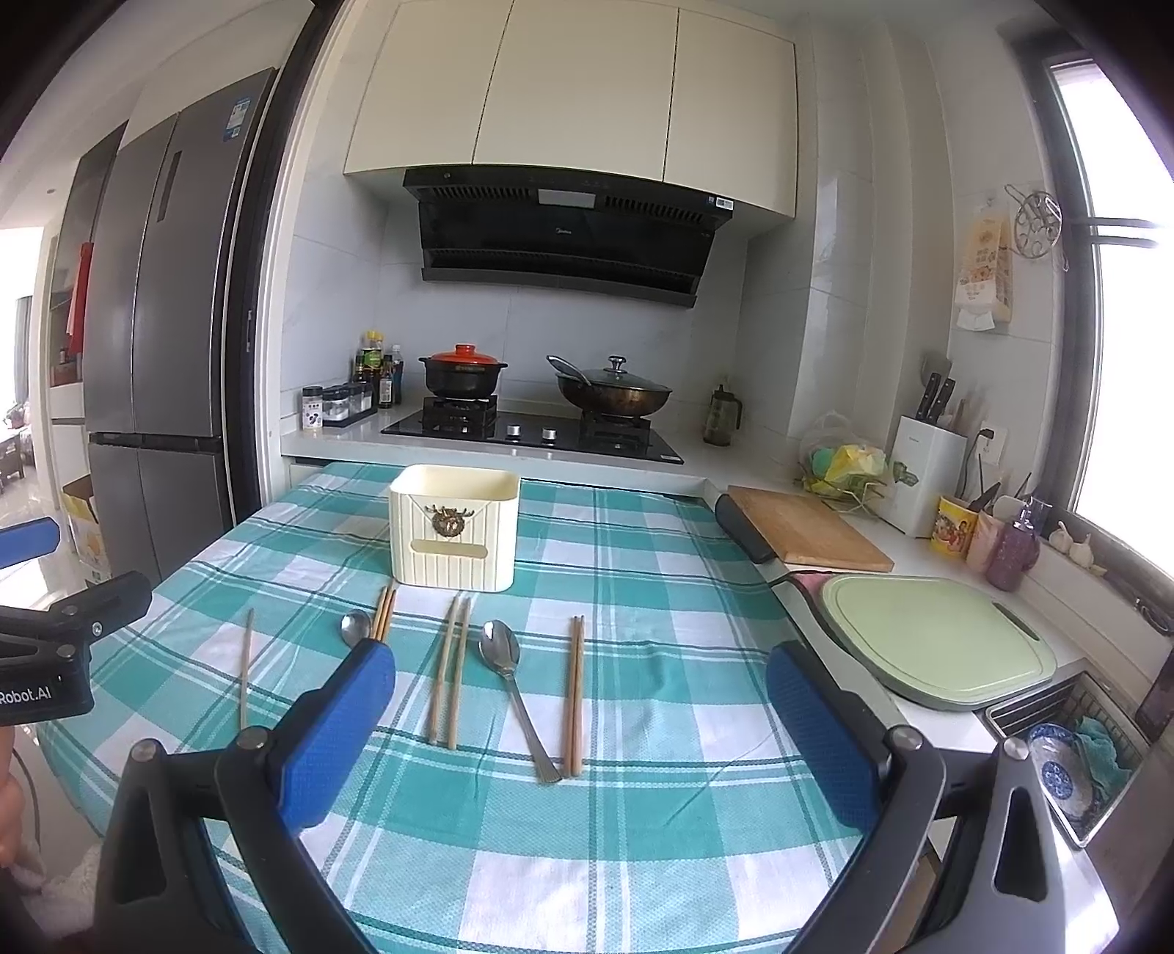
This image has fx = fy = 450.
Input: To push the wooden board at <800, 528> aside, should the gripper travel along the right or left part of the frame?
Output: right
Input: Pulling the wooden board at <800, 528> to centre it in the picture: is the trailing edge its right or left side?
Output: right
